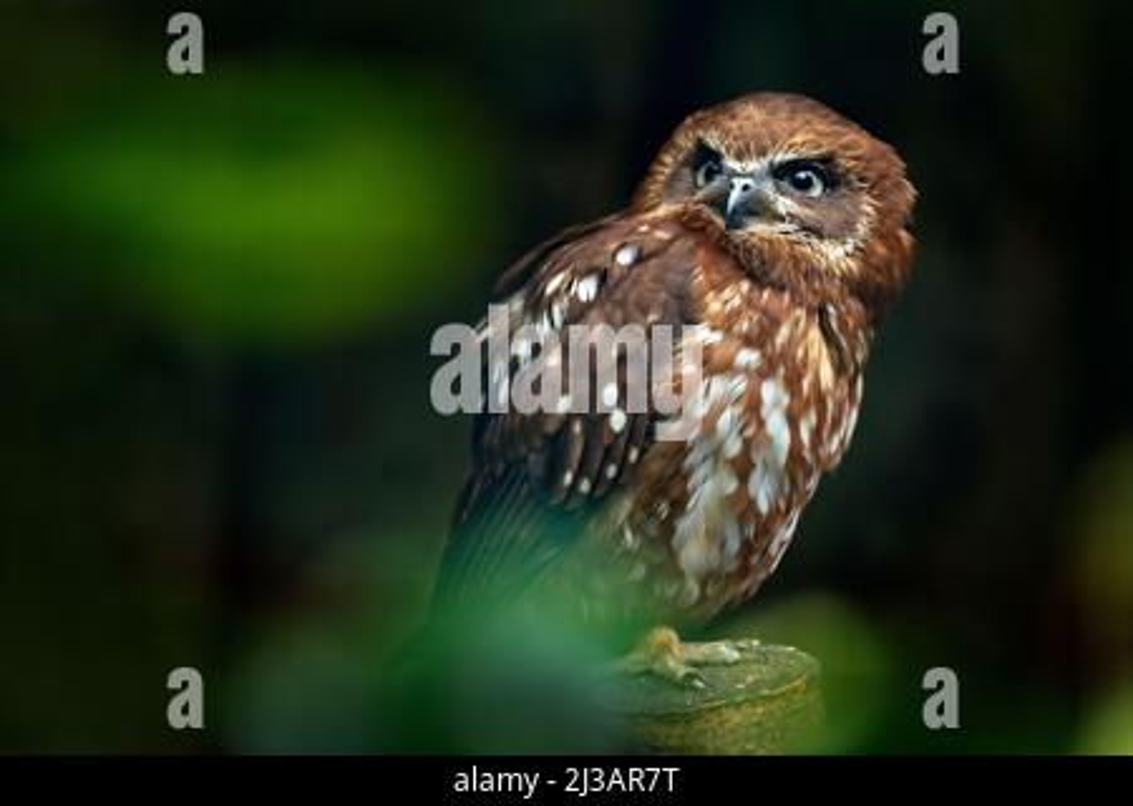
closer to camera (point (119, 547) vs the brown owl at (759, 396)): Point (119, 547)
point (794, 167) range from camera: 0.933 m
sensor-to-point (180, 401) distance: 0.920 m
point (464, 401) distance from lens: 1.002 m
